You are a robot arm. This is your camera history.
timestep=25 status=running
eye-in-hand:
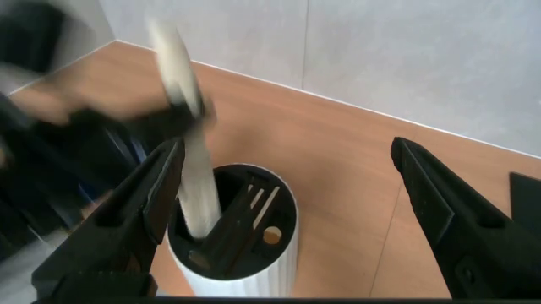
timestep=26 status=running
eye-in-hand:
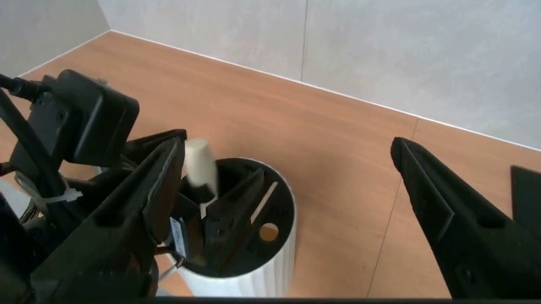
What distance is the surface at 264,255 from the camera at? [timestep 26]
272 mm.
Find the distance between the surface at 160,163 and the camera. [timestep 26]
104 mm.
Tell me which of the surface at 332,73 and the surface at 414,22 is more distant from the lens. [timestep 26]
The surface at 332,73.
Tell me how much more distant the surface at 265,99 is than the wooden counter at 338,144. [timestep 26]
135 mm.
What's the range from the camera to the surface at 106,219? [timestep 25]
80 mm.
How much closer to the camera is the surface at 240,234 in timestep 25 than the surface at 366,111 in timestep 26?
414 mm.
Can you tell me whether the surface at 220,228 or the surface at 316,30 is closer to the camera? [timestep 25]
The surface at 220,228.
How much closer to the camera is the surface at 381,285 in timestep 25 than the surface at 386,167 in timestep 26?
151 mm.
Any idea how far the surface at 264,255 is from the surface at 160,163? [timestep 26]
198 mm.
